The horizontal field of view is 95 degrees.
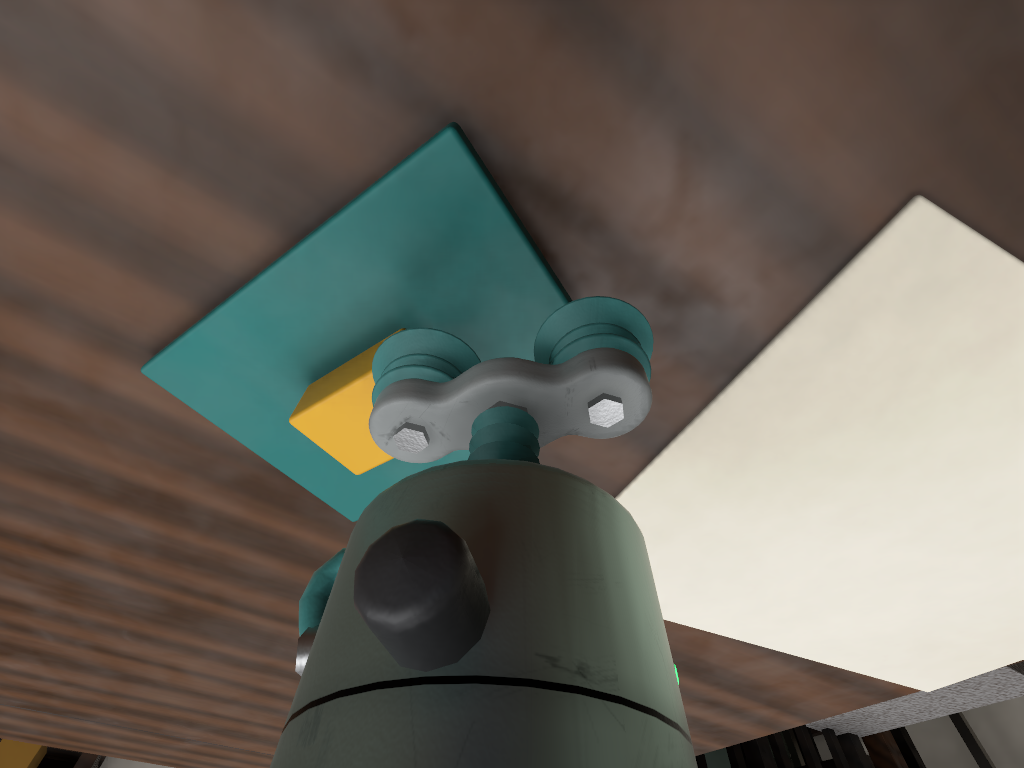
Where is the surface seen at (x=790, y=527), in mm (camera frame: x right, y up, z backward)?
(147, -76, -247)

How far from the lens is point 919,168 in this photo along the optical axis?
0.458 ft

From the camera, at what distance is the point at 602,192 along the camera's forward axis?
0.15 meters

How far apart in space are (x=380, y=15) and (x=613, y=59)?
0.203ft

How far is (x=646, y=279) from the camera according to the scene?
6.47 inches

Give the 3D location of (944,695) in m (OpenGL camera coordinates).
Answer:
(0.949, -0.684, -1.026)

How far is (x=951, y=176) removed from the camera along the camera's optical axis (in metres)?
0.14

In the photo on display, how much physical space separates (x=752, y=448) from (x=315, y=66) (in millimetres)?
216

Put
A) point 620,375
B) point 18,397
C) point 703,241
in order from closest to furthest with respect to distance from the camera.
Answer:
point 620,375, point 703,241, point 18,397

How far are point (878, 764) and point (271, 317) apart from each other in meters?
1.91

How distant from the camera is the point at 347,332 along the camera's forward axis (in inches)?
6.69

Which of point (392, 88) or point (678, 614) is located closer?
point (392, 88)

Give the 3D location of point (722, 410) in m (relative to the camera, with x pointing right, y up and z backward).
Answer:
(0.089, -0.011, -0.197)

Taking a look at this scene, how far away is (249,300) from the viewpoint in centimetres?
16.3

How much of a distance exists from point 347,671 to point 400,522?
0.72 inches

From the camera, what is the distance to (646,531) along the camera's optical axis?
9.94 inches

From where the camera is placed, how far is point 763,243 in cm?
15.5

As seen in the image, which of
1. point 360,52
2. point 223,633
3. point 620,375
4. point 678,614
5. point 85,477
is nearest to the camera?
point 620,375

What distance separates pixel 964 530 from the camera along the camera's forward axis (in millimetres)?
244

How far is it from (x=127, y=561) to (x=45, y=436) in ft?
0.37

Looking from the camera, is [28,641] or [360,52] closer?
[360,52]

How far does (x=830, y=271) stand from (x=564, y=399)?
0.387 feet

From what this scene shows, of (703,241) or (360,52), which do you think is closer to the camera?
(360,52)
